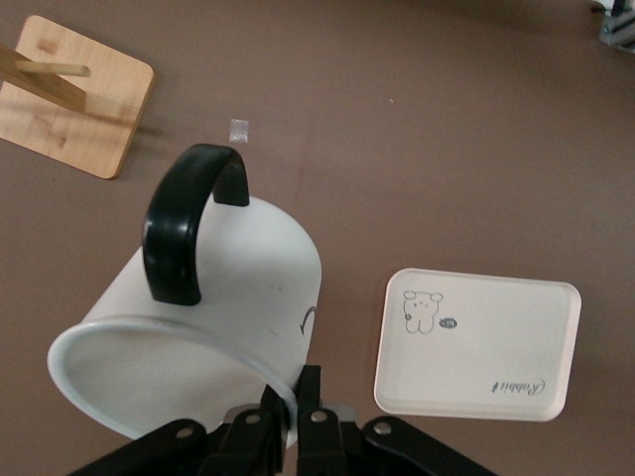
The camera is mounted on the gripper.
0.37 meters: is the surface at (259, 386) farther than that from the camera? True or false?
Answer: false
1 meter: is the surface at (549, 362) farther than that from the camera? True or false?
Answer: false
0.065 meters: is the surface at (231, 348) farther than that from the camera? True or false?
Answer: true
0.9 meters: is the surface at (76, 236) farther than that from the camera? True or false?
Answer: false
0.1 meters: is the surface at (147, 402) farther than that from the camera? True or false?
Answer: true
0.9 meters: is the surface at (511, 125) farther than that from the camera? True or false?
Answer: false
